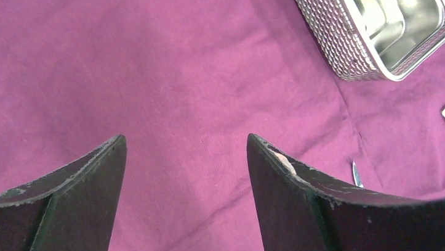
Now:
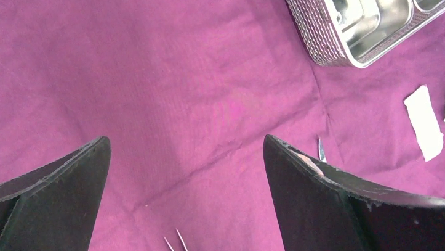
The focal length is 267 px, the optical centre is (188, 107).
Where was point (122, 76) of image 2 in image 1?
[128, 110]
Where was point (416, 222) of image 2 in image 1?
on the gripper
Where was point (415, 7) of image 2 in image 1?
[444, 10]
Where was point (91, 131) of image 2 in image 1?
hidden
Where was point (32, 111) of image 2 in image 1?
[29, 157]
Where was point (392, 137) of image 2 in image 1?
[433, 153]
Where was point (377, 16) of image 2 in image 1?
[402, 22]
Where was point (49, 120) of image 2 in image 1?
[49, 166]
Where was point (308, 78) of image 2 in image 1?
[333, 95]
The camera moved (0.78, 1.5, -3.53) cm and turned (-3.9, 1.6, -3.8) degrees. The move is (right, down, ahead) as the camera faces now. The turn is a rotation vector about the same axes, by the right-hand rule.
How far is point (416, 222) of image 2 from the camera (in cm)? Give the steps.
Match in image 1: it moves with the camera, so can't triangulate
Depth by eye ≈ 4.9 cm
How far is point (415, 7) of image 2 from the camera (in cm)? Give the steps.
Match in image 1: (444, 10)
Lens distortion: small
With the camera's turn undone = (444, 10) rotated by (3.9, -1.6, 3.8) degrees = (443, 9)
Shift in x = 443 - 415 = 28 px
Pixels from centre = 443 - 188 = 255 px
Depth = (focal length × move right - pixels from centre × move ahead) / shift = (267 × 0.78 - 255 × (-3.53)) / 28 = (208.26 - (-900.15)) / 28 = 1108.41 / 28 = 39.6 cm
